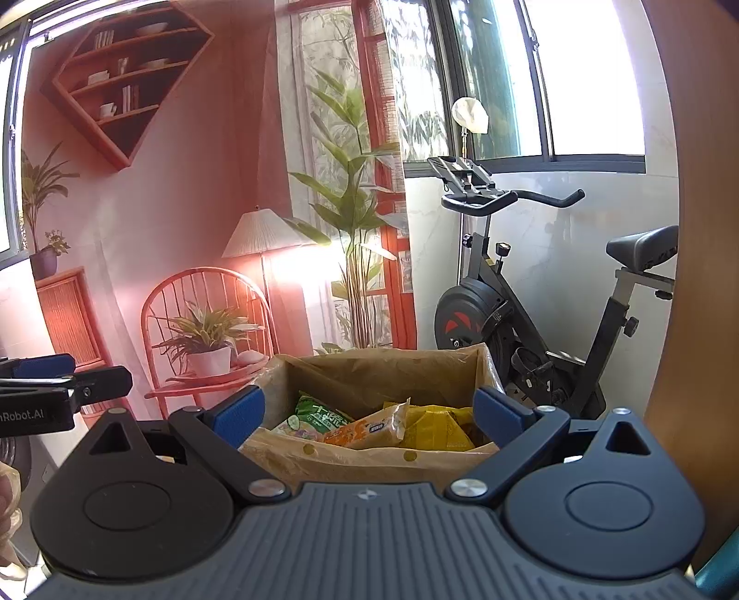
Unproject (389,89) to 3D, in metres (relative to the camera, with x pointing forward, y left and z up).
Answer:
(1.007, -0.078, 0.729)

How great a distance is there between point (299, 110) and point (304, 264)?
48.1 cm

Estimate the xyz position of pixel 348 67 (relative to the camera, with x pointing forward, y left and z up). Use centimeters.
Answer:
(93.4, 5.6, 77.4)

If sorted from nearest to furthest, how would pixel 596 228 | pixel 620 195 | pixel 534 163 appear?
pixel 620 195
pixel 596 228
pixel 534 163

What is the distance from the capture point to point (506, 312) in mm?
1160

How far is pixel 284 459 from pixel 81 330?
0.913 meters

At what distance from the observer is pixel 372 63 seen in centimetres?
96.2

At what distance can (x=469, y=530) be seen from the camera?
0.045m

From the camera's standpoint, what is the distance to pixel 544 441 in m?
0.069

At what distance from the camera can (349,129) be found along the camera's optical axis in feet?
3.257

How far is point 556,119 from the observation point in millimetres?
1192

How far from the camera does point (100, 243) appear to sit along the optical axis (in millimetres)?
756

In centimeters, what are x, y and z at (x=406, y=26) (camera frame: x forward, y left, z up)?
(145.6, -22.5, 155.6)

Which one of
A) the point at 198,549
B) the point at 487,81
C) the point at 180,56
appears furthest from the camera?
the point at 487,81

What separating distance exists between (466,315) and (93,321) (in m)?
1.351

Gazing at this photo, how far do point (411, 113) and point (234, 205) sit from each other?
1175 mm

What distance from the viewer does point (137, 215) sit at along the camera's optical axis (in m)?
0.788

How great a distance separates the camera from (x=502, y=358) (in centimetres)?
123.5

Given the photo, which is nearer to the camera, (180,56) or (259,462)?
(259,462)

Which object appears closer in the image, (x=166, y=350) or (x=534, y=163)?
(x=166, y=350)

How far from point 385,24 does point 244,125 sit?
0.649 meters

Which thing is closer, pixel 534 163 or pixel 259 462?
pixel 259 462

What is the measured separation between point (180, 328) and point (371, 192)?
0.732 meters
